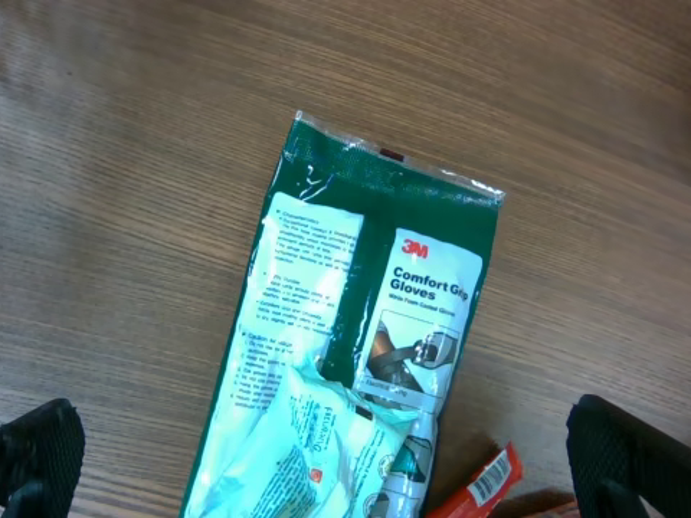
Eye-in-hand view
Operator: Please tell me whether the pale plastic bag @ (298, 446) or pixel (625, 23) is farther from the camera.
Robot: Looks like pixel (625, 23).
